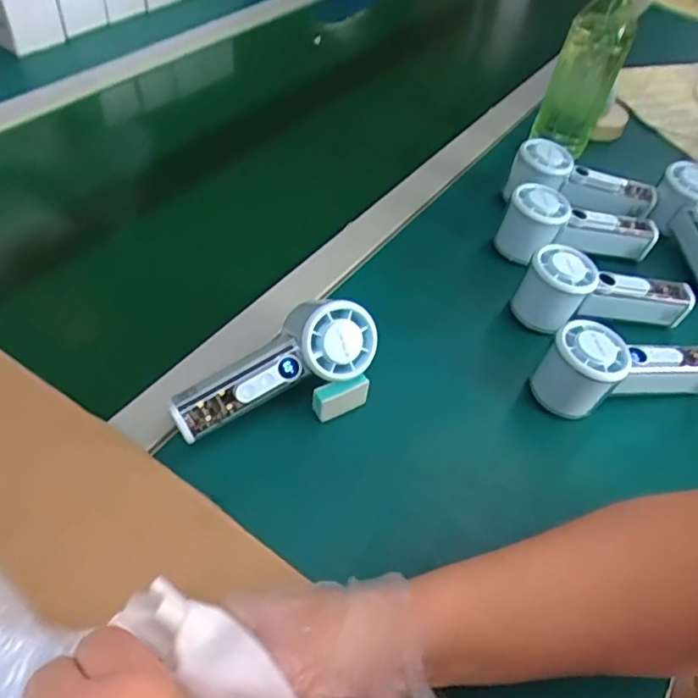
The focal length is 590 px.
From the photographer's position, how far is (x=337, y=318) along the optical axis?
0.413 m

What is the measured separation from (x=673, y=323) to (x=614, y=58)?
29.7 centimetres

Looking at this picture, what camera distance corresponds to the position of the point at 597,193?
23.90 inches

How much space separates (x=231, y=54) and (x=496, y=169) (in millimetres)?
630

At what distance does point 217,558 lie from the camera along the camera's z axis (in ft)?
1.201

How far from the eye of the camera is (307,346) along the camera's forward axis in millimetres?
407

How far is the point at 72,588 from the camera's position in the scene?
1.191 feet

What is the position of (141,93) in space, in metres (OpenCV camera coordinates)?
(-0.341, -0.421, 0.970)

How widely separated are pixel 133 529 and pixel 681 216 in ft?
1.887

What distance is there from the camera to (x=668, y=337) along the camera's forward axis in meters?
0.540

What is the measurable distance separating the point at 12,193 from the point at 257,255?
1.696ft

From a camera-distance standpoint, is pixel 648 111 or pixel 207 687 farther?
pixel 648 111

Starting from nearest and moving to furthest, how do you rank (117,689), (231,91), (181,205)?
(117,689)
(231,91)
(181,205)

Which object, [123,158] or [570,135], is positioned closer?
[570,135]

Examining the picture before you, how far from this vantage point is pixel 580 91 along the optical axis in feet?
2.099

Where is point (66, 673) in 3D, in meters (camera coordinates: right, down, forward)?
(-0.106, 0.121, 0.220)

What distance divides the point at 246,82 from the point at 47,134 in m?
0.412

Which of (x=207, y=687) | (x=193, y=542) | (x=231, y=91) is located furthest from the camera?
(x=231, y=91)

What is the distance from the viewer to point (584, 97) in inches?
25.90

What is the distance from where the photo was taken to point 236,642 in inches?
10.11

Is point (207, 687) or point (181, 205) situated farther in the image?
point (181, 205)

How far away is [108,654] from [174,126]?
3.569ft

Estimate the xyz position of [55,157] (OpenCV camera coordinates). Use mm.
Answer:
(-588, -384, 1179)
